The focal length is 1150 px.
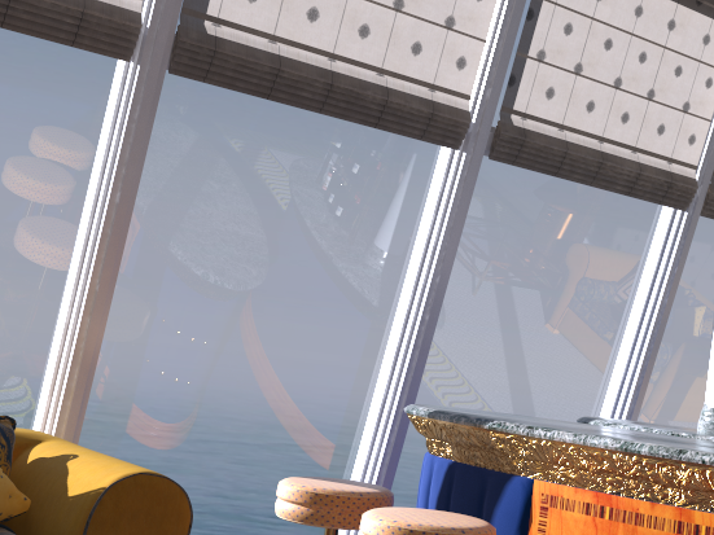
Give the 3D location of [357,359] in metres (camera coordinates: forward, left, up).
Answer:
(26.07, -0.01, -2.08)

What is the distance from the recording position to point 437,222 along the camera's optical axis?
5.09m

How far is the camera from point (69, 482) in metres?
3.26

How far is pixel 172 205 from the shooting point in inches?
990

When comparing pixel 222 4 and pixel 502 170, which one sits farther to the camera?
pixel 502 170

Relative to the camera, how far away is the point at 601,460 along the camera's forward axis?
327 cm

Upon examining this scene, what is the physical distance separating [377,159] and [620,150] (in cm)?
2118

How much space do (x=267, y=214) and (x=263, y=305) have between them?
2013 mm

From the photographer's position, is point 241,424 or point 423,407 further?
point 241,424

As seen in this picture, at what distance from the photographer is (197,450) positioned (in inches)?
998

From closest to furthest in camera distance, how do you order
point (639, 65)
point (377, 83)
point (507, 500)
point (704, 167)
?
point (507, 500)
point (377, 83)
point (639, 65)
point (704, 167)

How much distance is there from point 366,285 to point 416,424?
871 inches

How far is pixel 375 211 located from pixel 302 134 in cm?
238

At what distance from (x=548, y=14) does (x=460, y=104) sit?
60cm

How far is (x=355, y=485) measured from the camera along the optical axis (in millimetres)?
3842

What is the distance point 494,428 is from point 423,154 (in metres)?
23.6

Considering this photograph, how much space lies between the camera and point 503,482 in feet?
11.8

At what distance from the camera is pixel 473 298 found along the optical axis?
1059 inches

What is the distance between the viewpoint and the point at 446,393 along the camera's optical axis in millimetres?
26711

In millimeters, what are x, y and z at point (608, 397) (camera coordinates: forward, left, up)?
(8548, -1901, -981)

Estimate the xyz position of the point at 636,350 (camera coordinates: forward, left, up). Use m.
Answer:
(5.98, -1.48, -0.44)

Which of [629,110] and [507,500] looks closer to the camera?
[507,500]

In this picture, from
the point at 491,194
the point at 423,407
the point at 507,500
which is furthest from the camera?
the point at 491,194
